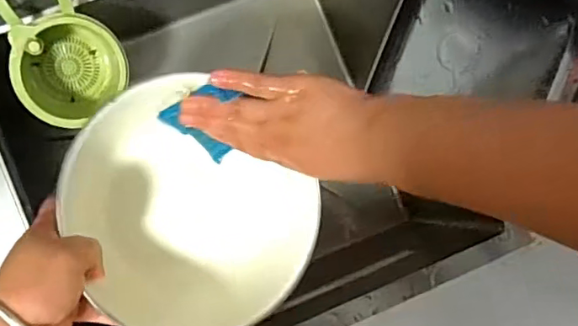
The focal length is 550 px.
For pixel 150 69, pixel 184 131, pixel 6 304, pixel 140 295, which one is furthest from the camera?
pixel 150 69

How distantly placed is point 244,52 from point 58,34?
0.233 metres

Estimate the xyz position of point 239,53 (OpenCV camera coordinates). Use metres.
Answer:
(-0.064, -0.138, 0.701)

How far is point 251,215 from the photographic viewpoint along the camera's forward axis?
1.591 feet

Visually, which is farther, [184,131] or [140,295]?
[184,131]

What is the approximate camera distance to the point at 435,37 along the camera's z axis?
1.672 feet

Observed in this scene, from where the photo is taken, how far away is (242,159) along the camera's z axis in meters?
0.502

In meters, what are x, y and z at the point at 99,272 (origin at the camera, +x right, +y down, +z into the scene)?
(-0.135, 0.078, 0.383)

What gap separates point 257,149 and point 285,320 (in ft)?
0.562

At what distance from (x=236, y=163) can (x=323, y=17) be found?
0.282m

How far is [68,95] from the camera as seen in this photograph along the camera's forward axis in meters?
0.564

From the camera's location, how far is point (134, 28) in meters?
0.641

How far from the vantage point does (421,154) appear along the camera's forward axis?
0.358 m

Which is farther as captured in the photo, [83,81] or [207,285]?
[83,81]

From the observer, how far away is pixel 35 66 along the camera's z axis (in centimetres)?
55.5

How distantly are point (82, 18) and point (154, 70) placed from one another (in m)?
0.174

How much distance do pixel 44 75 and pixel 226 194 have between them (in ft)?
0.770

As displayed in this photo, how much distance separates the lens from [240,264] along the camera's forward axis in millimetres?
476

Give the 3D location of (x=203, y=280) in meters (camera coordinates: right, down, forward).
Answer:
(-0.075, 0.102, 0.471)

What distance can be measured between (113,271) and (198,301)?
0.079m

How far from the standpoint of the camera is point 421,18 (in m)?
0.513

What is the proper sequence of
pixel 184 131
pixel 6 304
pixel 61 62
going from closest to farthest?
pixel 6 304, pixel 184 131, pixel 61 62

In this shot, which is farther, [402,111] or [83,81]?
[83,81]
